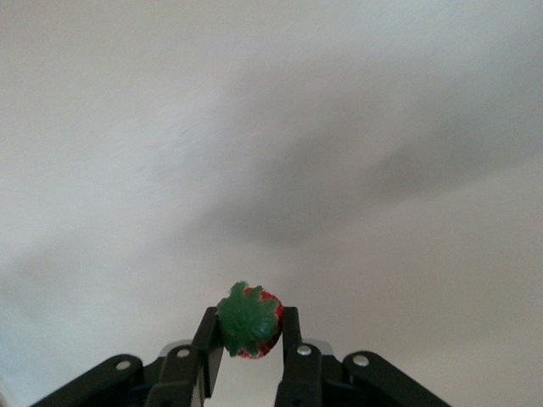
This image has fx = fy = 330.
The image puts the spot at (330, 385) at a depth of 4.1 inches.
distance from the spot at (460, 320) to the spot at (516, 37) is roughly 8.1 inches
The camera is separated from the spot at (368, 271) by 10.4 inches.
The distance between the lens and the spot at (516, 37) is 7.0 inches.
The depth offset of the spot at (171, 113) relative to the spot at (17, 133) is -1.7 inches.
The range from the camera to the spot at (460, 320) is 10.4 inches.
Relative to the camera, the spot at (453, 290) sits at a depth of 10.0 inches.
